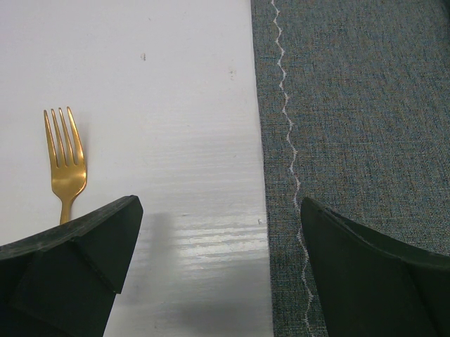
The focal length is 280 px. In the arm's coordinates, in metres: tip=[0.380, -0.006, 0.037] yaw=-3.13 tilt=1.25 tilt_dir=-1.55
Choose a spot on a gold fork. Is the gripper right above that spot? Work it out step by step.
Gold fork: pixel (69, 173)
Spot straight below the gripper: (222, 213)
Gap right in the image ≈ -0.106 m
Gap up in the image ≈ 0.025 m
Image right, in the arm's axes = (cos(yaw), sin(yaw)) = (cos(-3.13), sin(-3.13)) = (-1.000, -0.012)
Image up, in the arm's axes = (-sin(yaw), cos(yaw)) = (0.012, -1.000)
Move = gap right × image right + gap up × image up = -0.106 × (-1.000, -0.012) + 0.025 × (0.012, -1.000) = (0.106, -0.024) m
Goal = tip + move = (0.380, -0.006) + (0.106, -0.024) = (0.486, -0.030) m
Distance to move = √(0.106² + (-0.024)²) = 0.109 m
Lined up (within 0.02 m)? 0.109 ≥ 0.02, so no
